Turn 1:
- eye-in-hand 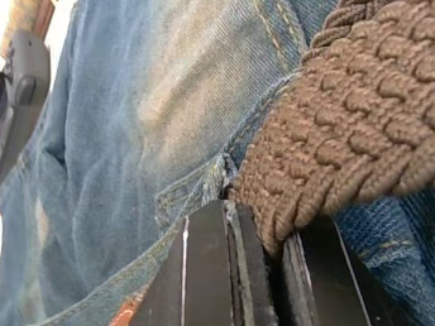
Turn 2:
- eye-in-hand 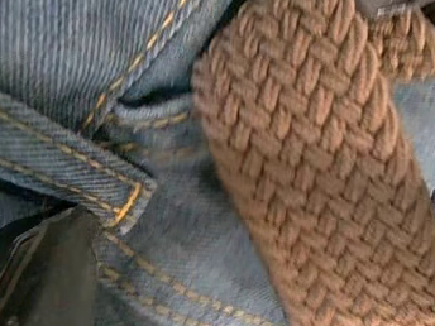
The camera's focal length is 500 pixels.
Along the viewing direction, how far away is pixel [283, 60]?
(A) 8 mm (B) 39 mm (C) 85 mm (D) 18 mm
C
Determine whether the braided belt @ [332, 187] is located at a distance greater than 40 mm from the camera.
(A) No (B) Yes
B
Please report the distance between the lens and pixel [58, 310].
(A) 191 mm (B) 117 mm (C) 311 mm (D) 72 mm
D
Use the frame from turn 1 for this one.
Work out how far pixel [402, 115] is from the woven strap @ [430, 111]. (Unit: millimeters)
4 mm
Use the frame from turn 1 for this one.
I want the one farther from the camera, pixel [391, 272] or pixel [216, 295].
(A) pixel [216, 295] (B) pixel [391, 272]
B
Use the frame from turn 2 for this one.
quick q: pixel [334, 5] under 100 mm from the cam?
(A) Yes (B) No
A
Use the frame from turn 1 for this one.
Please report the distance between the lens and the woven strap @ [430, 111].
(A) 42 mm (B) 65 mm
B
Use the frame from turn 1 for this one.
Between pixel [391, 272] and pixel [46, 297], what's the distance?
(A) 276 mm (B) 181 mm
A
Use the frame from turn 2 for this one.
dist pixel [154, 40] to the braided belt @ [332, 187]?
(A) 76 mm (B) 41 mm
B
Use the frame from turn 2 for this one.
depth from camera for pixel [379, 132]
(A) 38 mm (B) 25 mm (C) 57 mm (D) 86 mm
D
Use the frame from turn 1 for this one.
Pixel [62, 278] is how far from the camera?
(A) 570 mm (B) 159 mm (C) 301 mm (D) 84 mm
C
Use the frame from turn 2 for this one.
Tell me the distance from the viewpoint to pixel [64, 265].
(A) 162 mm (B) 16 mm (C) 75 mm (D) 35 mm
C
